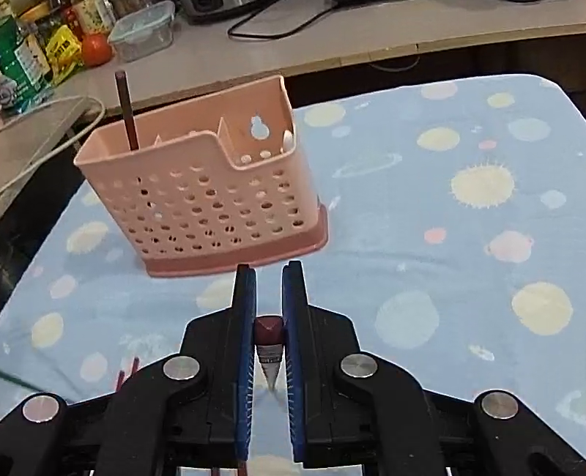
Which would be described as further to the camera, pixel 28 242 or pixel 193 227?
pixel 28 242

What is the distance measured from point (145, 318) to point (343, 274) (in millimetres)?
186

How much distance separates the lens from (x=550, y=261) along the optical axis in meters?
0.32

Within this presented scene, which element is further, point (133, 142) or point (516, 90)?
point (516, 90)

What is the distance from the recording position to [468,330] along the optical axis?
309mm

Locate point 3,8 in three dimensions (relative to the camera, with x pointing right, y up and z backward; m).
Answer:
(-0.699, 0.526, -0.822)

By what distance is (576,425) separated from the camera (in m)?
0.23

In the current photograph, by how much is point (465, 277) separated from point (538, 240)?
74 mm

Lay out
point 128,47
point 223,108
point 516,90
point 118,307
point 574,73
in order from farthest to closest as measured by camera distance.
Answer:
point 128,47 → point 574,73 → point 516,90 → point 118,307 → point 223,108

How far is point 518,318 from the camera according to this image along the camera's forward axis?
301 millimetres

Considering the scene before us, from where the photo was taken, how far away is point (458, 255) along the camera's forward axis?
1.174 feet

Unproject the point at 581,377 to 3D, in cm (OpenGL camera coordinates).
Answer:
(19.4, -10.2, -25.3)

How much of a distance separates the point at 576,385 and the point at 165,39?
0.92 meters

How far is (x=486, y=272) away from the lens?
338 millimetres

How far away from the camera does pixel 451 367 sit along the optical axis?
29.4 centimetres

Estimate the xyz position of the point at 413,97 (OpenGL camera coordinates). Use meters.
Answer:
(0.157, 0.176, -0.549)

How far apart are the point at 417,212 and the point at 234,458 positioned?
14.37 inches

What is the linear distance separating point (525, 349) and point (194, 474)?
245mm

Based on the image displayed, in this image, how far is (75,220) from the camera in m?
0.57

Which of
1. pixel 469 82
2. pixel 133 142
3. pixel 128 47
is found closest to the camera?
pixel 133 142

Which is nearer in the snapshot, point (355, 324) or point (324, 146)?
point (355, 324)

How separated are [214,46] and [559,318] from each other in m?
0.74

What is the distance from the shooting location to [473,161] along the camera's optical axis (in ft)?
1.42
